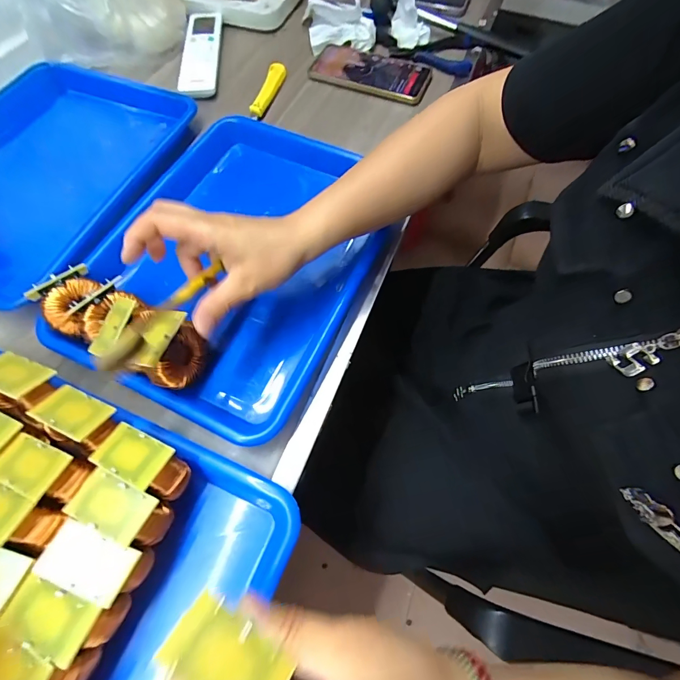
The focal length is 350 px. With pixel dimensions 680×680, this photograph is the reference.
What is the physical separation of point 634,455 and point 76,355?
1.323 feet

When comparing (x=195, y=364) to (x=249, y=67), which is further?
(x=249, y=67)

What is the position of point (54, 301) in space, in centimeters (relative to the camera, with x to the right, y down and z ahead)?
(-24.3, -3.3, 29.7)

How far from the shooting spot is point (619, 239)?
196mm

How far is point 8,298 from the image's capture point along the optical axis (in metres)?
0.33

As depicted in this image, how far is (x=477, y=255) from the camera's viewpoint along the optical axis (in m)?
0.60

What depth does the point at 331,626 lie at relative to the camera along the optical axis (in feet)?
0.52

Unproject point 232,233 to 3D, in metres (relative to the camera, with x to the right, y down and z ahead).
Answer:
(-0.077, -0.076, 0.250)

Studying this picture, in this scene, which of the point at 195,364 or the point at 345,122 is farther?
the point at 345,122

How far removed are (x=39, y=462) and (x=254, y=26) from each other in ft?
2.11

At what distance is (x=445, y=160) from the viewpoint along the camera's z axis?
29.9 cm

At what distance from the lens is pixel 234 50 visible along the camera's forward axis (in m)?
0.52

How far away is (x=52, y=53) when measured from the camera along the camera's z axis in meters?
0.47

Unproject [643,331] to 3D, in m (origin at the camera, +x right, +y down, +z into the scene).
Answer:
(0.170, -0.005, 0.195)

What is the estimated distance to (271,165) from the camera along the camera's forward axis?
43.0cm

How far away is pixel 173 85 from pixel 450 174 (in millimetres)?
459

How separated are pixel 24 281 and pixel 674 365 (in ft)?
1.87

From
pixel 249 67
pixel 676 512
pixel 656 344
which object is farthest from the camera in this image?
pixel 249 67

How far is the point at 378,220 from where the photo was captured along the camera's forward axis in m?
0.31

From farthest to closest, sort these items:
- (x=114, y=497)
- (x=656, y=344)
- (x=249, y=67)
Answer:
(x=249, y=67)
(x=114, y=497)
(x=656, y=344)

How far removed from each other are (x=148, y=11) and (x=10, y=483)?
583 mm

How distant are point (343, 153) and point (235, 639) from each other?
42.7 cm

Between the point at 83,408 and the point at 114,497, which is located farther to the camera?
the point at 83,408
